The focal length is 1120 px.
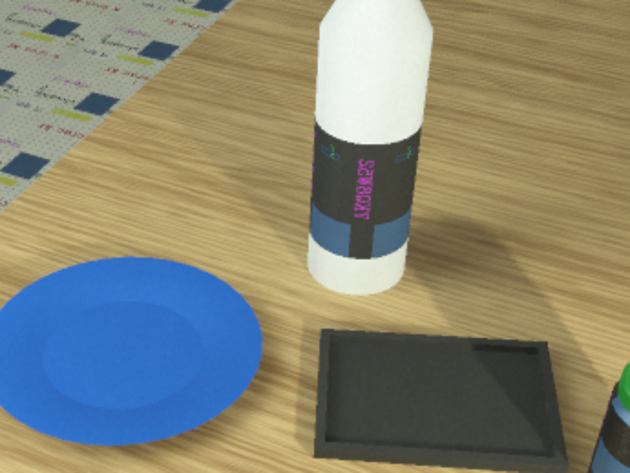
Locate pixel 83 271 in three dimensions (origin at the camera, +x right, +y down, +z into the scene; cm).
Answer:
(-20.8, 3.0, 99.4)

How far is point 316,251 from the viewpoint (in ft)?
3.287

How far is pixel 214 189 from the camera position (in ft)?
3.712

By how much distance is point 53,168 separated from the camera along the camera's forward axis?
115.1 centimetres

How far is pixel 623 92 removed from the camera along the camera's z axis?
1.314 meters

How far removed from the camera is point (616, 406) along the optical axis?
0.775 metres

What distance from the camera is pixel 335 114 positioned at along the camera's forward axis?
2.985ft

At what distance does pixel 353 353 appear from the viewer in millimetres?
938

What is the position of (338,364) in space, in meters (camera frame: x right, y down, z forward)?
(0.019, 0.105, 0.927)

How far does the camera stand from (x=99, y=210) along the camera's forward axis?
3.588 feet

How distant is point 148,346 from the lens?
93.2 centimetres

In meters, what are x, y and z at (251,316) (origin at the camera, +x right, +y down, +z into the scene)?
(-0.054, 0.068, 0.952)
